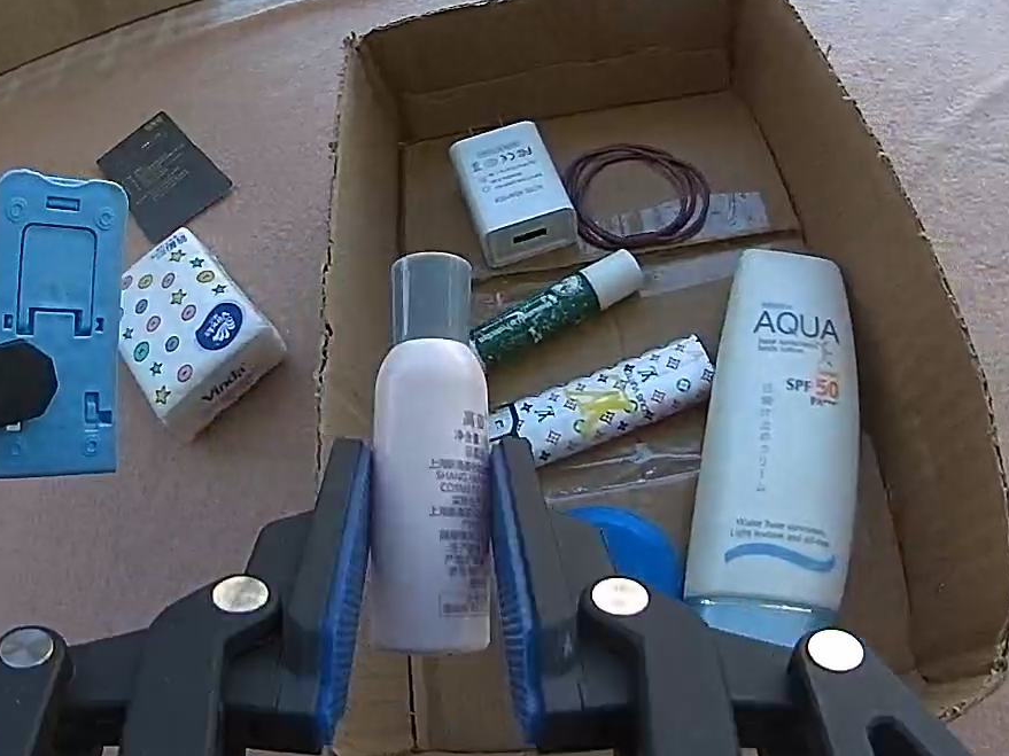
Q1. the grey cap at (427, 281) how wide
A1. About 1.4 centimeters.

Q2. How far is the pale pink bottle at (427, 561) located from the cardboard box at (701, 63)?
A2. About 24.8 centimeters.

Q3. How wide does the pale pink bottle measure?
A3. About 1.9 centimeters.

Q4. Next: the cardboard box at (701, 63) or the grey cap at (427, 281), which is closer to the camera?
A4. The grey cap.

